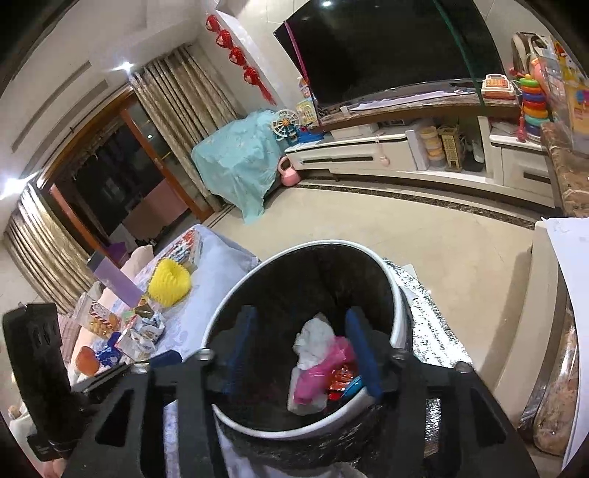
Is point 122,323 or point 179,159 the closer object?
point 122,323

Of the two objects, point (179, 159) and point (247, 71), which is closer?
point (247, 71)

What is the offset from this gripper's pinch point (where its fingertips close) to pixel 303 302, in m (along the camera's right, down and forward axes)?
(0.005, 0.029, 0.163)

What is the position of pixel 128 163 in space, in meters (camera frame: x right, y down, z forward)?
(-2.635, -1.383, 2.557)

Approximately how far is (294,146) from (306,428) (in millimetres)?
1887

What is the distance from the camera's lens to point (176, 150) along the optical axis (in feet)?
7.002

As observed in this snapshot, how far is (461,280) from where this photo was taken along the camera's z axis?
60.8 centimetres

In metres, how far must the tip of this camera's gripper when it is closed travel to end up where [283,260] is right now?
0.137

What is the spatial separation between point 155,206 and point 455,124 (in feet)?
12.998

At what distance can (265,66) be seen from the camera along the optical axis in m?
1.464

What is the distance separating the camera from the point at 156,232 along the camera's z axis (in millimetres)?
3336

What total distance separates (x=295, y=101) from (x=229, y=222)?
1.317m

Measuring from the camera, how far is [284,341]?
294 mm

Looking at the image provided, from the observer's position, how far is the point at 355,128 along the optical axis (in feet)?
3.625

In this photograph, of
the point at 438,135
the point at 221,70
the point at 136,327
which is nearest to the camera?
the point at 136,327

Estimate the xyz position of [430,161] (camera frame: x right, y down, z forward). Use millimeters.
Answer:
(635, -441, 891)

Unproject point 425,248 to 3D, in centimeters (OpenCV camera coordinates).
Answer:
(49.3, -1.7, 78.8)

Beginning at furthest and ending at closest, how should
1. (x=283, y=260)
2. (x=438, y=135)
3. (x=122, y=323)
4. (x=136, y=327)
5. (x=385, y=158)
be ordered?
(x=385, y=158) > (x=438, y=135) > (x=122, y=323) > (x=136, y=327) > (x=283, y=260)

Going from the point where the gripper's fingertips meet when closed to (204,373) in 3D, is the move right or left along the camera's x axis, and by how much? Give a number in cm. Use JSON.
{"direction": "left", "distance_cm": 3.4}

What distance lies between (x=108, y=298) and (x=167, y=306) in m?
1.735

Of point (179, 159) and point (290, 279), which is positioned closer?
point (290, 279)

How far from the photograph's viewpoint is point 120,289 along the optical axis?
454 mm

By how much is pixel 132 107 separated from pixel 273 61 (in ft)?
6.263

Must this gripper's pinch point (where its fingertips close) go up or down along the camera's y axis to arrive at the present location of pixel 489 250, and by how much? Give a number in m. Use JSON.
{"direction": "up", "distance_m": 0.045}

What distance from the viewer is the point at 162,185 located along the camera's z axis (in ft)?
10.215

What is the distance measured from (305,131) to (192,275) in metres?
1.489

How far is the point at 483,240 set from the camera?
637 mm
